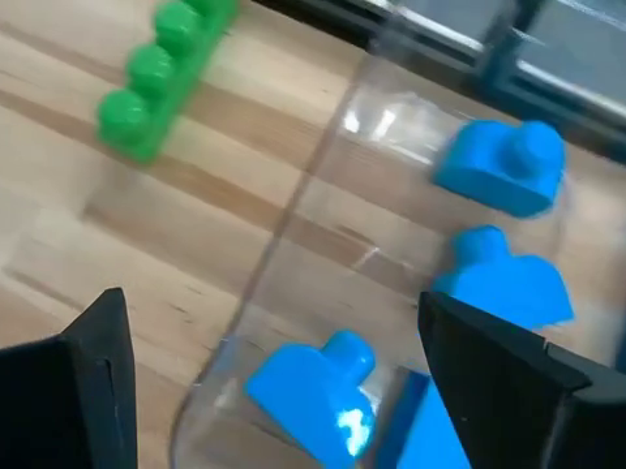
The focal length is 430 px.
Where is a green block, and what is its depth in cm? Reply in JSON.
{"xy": [141, 108], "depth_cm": 23.5}
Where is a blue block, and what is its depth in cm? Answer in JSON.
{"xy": [500, 168], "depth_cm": 23.3}
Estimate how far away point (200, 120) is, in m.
0.271
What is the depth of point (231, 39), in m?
0.283
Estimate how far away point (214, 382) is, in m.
0.240
